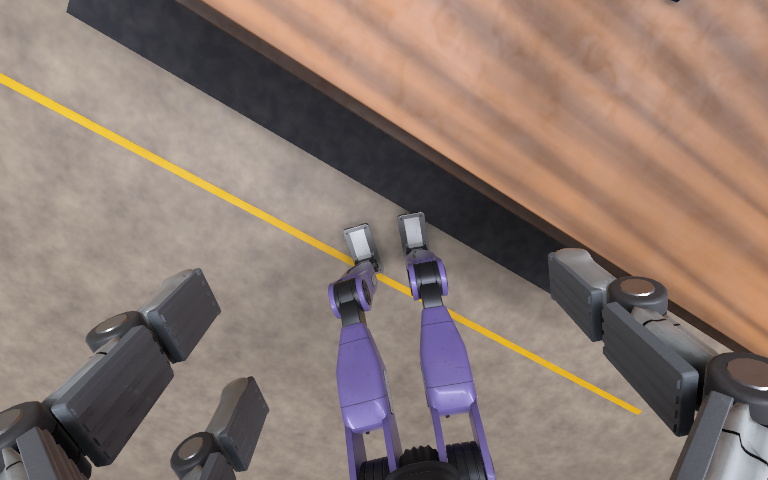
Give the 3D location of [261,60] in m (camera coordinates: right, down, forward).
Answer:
(-0.377, -0.553, 1.154)

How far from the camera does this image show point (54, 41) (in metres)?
1.13

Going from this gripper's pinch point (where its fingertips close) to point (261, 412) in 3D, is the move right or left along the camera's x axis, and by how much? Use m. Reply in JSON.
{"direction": "left", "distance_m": 0.055}

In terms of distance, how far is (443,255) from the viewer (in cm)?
144.3

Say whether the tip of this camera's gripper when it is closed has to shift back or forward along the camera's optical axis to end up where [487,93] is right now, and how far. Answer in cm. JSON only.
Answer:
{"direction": "forward", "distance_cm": 26.9}

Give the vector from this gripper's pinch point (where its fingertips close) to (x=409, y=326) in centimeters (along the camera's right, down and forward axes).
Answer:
(10.5, 33.3, 141.6)

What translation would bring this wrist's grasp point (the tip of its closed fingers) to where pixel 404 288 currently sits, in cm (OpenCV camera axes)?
(7.9, 16.5, 133.9)

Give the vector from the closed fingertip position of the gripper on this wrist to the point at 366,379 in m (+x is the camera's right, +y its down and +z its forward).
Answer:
(-0.039, 0.267, 0.643)

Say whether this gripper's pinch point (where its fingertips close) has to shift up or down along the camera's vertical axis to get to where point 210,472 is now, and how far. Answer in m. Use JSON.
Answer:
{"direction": "down", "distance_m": 0.047}

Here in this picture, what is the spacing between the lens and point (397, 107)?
0.42 metres

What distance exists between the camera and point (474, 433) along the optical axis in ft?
2.51

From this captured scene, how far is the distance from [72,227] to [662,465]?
2918mm

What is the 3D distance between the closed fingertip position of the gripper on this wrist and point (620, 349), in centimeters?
7.9

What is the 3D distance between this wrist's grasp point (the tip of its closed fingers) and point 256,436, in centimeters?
7.5

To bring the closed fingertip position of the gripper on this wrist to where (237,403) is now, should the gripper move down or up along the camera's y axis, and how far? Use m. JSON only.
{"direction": "down", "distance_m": 0.036}

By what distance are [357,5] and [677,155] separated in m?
0.41

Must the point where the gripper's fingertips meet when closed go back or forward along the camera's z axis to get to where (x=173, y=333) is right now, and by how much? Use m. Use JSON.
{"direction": "back", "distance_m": 0.032}

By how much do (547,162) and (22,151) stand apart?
63.96 inches

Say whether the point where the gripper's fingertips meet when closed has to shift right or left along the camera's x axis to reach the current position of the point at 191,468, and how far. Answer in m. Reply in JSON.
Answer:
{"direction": "left", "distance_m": 0.067}

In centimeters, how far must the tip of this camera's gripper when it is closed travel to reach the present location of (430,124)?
32.8
